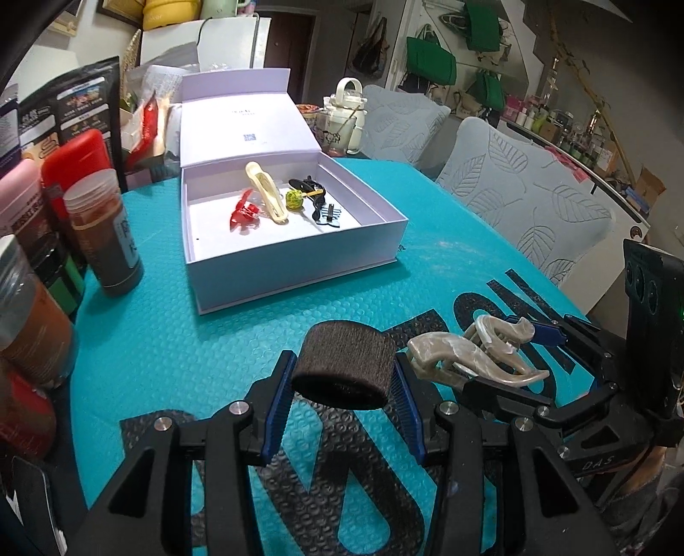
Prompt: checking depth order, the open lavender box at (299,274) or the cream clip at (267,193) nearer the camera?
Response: The open lavender box, I think.

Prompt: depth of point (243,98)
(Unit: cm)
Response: It's 38.3 cm away.

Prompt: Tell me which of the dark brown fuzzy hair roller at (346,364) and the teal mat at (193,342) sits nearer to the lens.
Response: The nearer one is the dark brown fuzzy hair roller.

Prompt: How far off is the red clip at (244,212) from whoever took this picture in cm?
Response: 28.8 cm, roughly.

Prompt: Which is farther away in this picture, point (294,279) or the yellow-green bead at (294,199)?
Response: The yellow-green bead at (294,199) is more distant.

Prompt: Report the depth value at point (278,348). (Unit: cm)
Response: Maybe 20.2 cm.

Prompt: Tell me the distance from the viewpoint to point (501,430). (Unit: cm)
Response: Around 6.5 cm.

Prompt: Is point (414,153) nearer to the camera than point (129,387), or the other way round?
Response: point (129,387)

